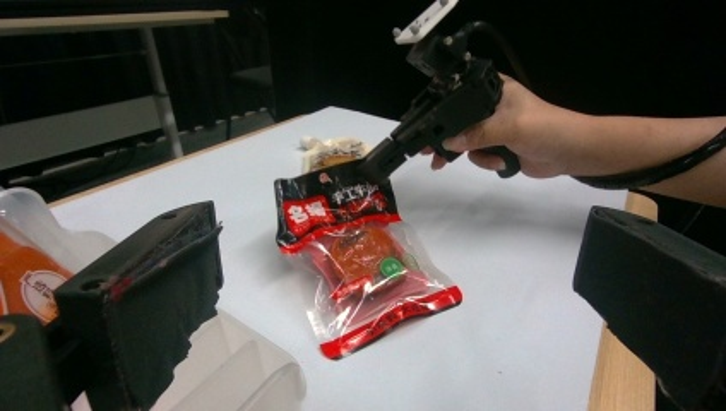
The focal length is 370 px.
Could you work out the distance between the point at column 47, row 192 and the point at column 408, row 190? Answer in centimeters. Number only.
192.0
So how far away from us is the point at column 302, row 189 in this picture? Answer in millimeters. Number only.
315
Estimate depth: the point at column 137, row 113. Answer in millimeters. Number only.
1636
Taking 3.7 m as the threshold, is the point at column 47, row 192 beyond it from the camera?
No.
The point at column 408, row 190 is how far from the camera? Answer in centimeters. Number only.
43.8
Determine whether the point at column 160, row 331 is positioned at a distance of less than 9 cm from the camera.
Yes.
